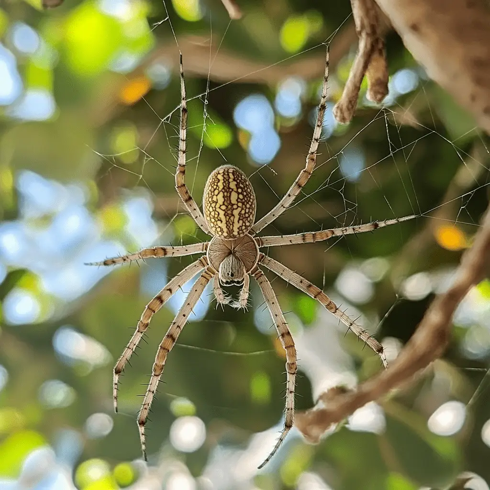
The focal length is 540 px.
* **distance camera to the spider at pixel <234, 261>:** 78 mm.
* **viewer distance to point <287, 141>:** 80 mm.
* **distance camera to point <34, 344>:** 93 mm.
* **point <34, 344> distance from the spider at pixel <234, 261>:** 41 mm.
